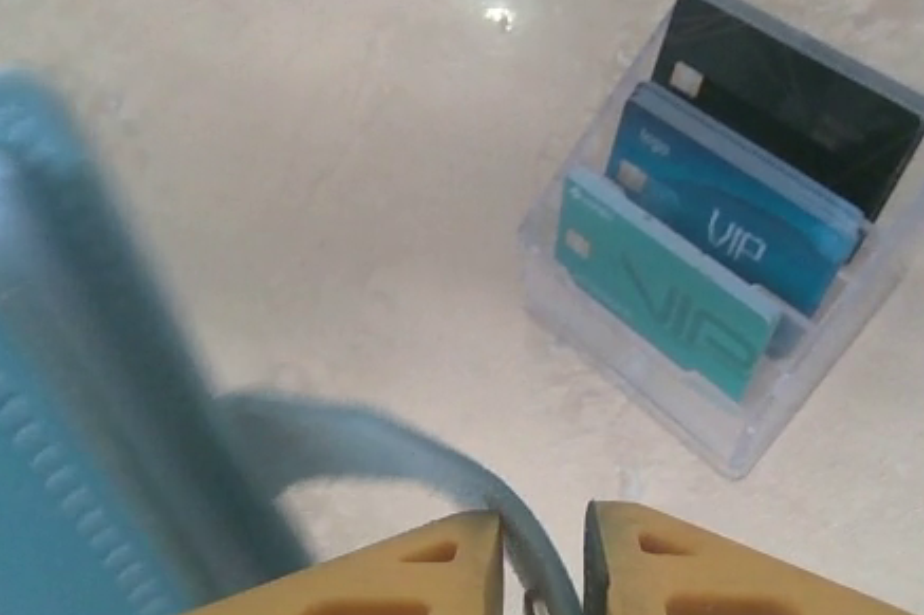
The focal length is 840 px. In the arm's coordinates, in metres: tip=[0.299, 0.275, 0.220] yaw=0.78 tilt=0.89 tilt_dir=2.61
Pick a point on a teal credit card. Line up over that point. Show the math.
Teal credit card: pixel (711, 322)
Where the gripper would land: (741, 567)
Offset right in the picture ~ 0.000 m
Offset up in the picture ~ 0.073 m
Picture right, in the arm's axes = (cos(yaw), sin(yaw)) = (cos(0.78), sin(0.78)) = (0.711, 0.703)
Picture up, in the arm's axes = (-sin(yaw), cos(yaw)) = (-0.703, 0.711)
Move = offset right * picture right + offset up * picture up = 0.000 * (0.711, 0.703) + 0.073 * (-0.703, 0.711) = (-0.051, 0.052) m
New position = tip + move = (0.299, 0.275) + (-0.051, 0.052) = (0.248, 0.327) m
Distance to move = sqrt((-0.051)**2 + 0.052**2) = 0.073 m
Lined up before the move (within 0.02 m)? 0.073 >= 0.02, so no
